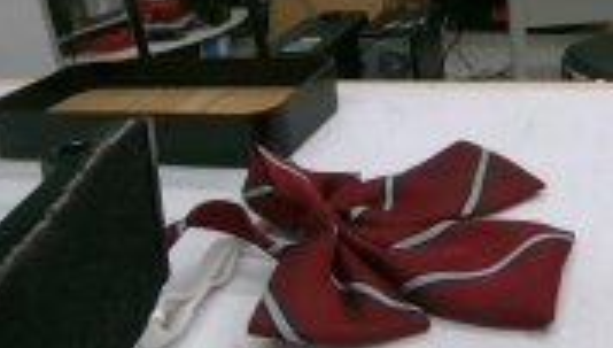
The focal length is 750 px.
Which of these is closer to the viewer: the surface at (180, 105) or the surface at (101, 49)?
The surface at (180, 105)
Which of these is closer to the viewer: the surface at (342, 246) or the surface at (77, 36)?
The surface at (342, 246)
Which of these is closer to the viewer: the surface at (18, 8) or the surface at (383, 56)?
The surface at (383, 56)
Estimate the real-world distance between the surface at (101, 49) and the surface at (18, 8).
2.0 ft
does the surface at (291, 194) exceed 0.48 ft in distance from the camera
Yes
